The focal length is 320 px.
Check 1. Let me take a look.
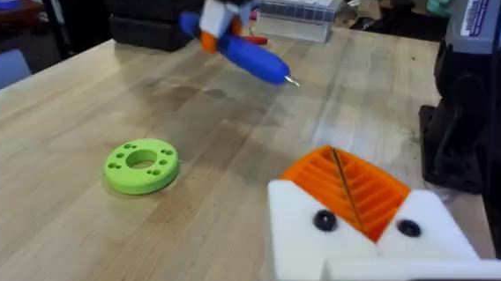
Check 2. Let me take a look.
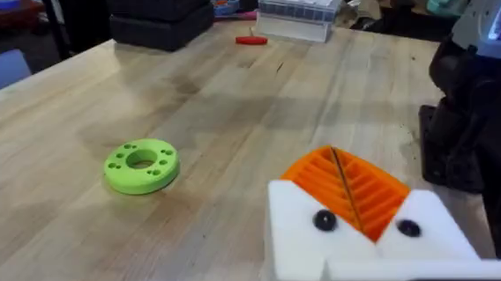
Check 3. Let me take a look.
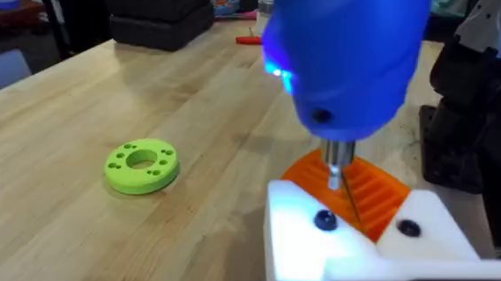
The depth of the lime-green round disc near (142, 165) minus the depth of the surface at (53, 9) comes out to -177 cm.
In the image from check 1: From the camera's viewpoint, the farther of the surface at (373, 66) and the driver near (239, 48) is the surface at (373, 66).
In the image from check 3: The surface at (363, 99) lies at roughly 9 cm from the camera.
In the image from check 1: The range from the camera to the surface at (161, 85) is 60 cm.
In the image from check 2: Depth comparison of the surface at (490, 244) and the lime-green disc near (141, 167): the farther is the lime-green disc near (141, 167).
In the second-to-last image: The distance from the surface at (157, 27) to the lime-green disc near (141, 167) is 40 cm.
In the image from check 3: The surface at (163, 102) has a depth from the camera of 55 cm.
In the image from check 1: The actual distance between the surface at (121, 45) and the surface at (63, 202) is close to 49 cm.
